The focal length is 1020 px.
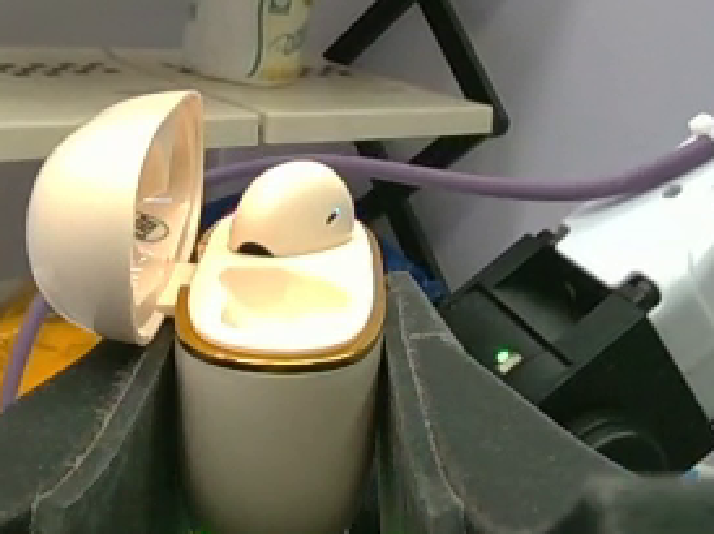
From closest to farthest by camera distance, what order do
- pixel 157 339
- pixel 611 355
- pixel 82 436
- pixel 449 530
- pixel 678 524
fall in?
pixel 678 524, pixel 449 530, pixel 82 436, pixel 157 339, pixel 611 355

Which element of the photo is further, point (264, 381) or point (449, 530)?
point (264, 381)

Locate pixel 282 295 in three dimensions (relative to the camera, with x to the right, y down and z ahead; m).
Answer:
(-0.008, 0.003, 0.113)

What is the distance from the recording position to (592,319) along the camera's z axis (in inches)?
11.47

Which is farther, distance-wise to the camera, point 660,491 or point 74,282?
point 74,282

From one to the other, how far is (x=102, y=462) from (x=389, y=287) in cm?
5.8

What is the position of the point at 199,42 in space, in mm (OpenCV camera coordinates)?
(-130, -184, 824)

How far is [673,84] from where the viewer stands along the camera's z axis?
0.82 m

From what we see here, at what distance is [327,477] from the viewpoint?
10.7 centimetres

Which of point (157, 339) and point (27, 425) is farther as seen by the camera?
point (157, 339)

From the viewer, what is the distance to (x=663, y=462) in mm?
290

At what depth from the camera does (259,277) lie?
0.382 feet

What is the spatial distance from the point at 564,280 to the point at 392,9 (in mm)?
654

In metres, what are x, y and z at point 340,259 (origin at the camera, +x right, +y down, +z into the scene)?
(-0.002, -0.001, 0.122)

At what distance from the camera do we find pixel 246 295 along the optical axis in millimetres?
112

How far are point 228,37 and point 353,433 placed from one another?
2.422 feet

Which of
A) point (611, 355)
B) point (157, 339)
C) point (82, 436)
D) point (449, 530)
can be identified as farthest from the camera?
point (611, 355)

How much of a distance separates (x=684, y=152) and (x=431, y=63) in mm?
631

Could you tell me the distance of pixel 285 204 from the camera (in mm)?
125

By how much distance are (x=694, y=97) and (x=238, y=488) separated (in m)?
0.78

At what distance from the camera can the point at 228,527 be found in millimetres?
110

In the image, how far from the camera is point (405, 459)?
0.291 ft

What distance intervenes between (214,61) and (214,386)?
747 millimetres
